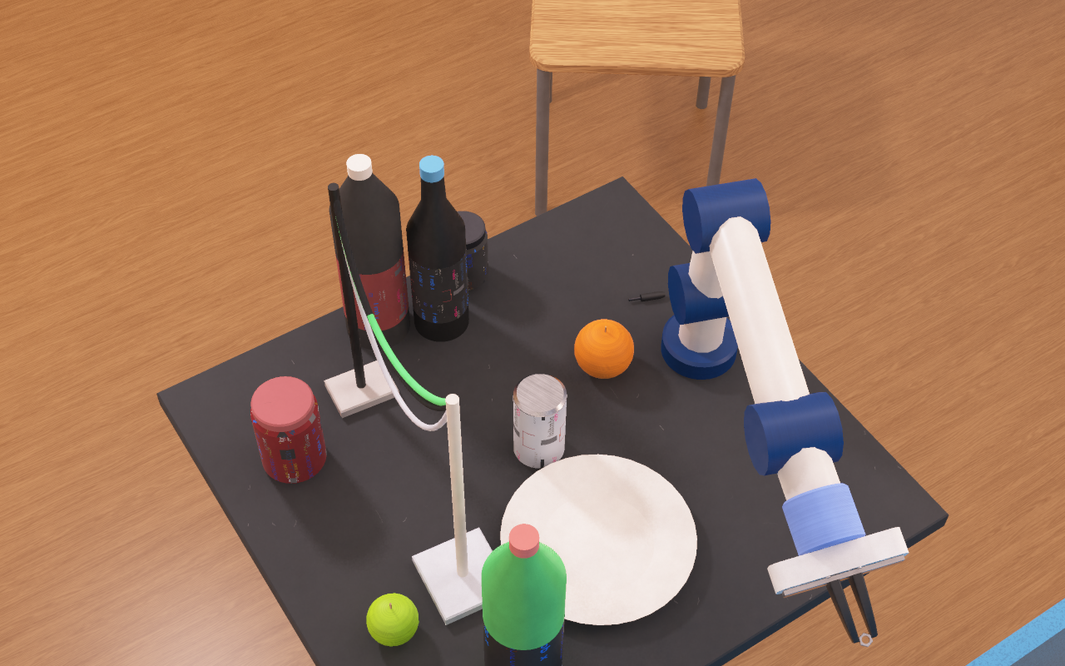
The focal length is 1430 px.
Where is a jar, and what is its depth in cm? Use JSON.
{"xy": [288, 429], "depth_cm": 172.3}
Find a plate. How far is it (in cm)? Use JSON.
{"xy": [609, 534], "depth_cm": 176.4}
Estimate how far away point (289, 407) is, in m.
1.731
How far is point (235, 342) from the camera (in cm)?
302.0
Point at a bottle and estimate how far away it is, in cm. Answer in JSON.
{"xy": [438, 259], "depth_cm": 182.7}
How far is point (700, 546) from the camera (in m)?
1.760
